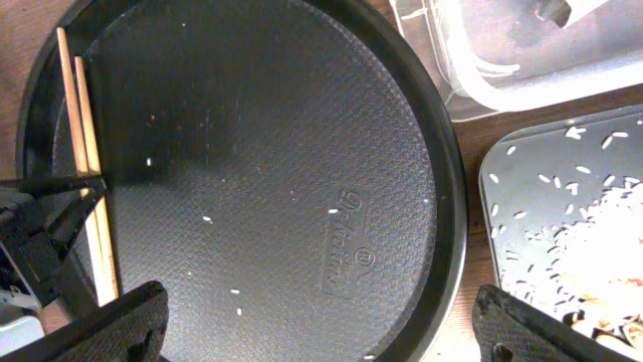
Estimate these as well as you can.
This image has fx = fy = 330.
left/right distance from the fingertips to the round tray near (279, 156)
Roughly 29 mm left for the round tray near (279, 156).

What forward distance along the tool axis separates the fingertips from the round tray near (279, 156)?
149 mm in the pointing direction.

